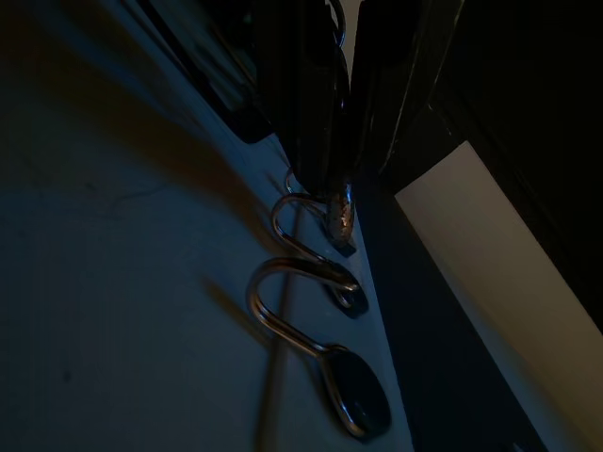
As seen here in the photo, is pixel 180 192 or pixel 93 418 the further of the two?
pixel 180 192

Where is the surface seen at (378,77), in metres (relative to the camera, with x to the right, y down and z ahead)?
(0.013, -0.027, 0.066)

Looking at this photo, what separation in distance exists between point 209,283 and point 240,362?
17mm

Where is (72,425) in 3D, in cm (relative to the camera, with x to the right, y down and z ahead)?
(-3.5, 2.9, 5.5)

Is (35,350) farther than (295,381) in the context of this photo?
No

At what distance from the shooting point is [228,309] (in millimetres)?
78

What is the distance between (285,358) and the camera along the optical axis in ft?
0.263

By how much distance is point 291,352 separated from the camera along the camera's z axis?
0.082 meters

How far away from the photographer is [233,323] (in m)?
0.076

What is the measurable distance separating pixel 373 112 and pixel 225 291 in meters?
0.048

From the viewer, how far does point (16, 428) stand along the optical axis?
5.0cm

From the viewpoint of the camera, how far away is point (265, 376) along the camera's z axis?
0.074 meters

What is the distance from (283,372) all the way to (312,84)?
58mm

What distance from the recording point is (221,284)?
0.265 feet

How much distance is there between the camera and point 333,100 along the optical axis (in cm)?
7.2

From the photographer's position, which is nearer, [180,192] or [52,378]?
[52,378]

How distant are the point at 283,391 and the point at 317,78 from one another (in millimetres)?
61

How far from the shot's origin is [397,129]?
7.4 cm

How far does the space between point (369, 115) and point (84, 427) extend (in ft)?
0.235

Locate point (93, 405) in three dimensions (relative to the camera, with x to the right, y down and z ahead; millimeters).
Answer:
(-33, 28, 58)

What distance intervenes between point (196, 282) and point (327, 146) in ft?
0.131
